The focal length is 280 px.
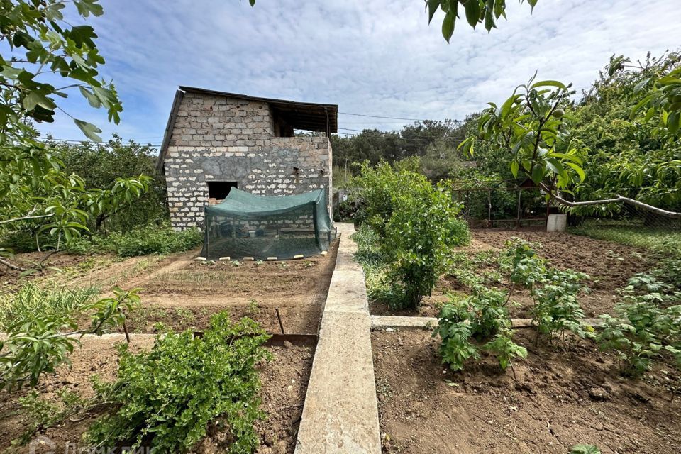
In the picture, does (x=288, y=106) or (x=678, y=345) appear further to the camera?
(x=288, y=106)

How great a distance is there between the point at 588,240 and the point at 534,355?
7.10m

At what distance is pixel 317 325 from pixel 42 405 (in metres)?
1.87

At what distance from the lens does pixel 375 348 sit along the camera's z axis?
2.16 meters

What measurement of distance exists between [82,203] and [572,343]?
3.29m

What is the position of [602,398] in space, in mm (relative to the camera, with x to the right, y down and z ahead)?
(1479, 967, 1557)

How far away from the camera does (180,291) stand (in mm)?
3834

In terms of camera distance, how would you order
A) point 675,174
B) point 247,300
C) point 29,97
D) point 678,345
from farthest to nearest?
point 247,300
point 675,174
point 678,345
point 29,97

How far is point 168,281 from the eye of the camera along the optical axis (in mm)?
4258

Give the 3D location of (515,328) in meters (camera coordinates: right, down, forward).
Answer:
(1.46, 0.84, 2.30)

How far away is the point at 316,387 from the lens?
5.56 feet

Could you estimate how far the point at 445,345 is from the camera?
181cm

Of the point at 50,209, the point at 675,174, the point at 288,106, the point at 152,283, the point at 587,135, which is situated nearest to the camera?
the point at 50,209

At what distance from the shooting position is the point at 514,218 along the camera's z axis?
10.5 m

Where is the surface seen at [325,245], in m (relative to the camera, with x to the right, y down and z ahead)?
(-0.35, 0.44, 6.42)

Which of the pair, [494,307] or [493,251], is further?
[493,251]

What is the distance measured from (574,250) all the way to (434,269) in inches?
198

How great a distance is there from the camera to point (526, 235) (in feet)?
26.4

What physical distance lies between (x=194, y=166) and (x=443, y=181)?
263 inches

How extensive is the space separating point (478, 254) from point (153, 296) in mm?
5209

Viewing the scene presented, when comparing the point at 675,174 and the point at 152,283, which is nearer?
the point at 675,174

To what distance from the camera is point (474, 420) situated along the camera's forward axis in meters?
1.48

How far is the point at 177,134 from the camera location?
7707mm
